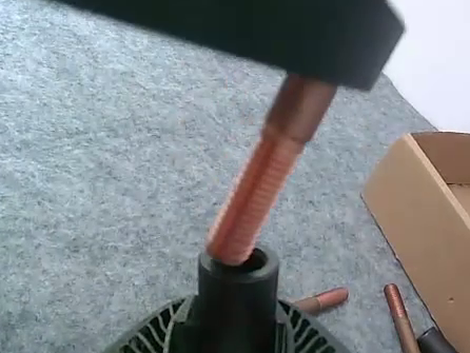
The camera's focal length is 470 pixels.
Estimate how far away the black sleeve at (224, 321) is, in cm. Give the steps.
True size ~ 2.2 cm
Edges: (187, 318), (275, 326)
Size in the image = sqrt((275 - 187)**2 + (326 - 318)**2) = 88 px
Distance from the camera = focal length * true size / size in the image = 470 * 2.2 / 88 = 11.8 cm
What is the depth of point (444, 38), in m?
0.487
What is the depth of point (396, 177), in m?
0.358
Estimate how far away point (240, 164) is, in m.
0.370
